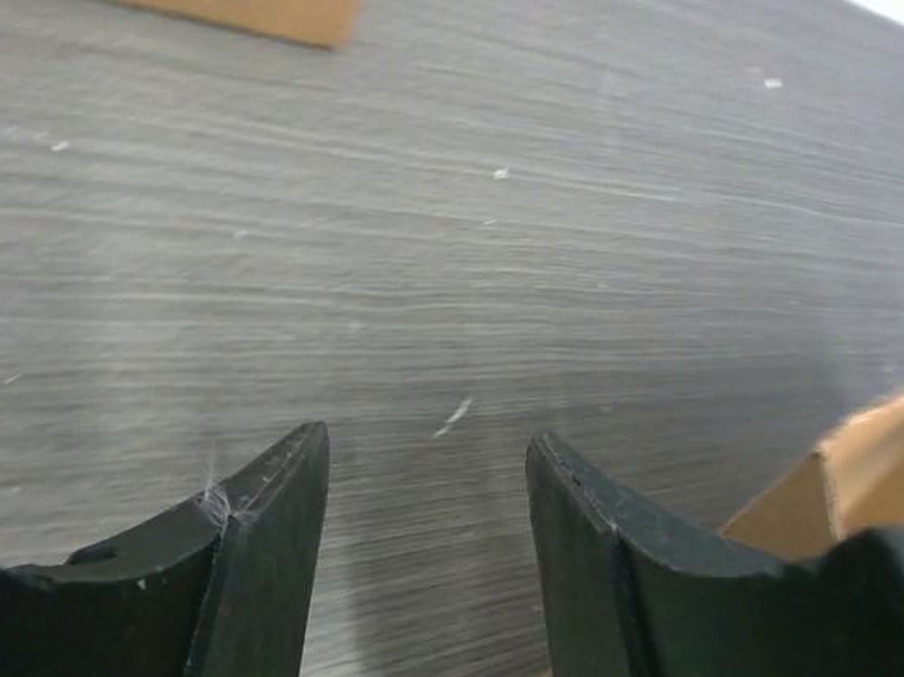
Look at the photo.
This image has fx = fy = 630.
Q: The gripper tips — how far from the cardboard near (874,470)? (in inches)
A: approx 5.1 in
